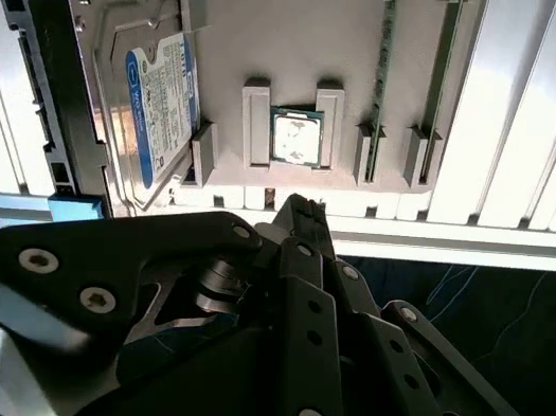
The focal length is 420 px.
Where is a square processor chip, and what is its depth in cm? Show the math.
Location: (298, 129)
Edge pixels: (293, 163), (298, 111)
Size in pixels = √((298 − 293)² + (163 − 111)²) = 52 px
True size ≈ 3.5 cm
Depth = focal length × true size / size in pixels = 420 × 3.5 / 52 = 28.3 cm
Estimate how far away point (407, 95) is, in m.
0.27
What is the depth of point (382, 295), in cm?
140.3
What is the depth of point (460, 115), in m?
0.28
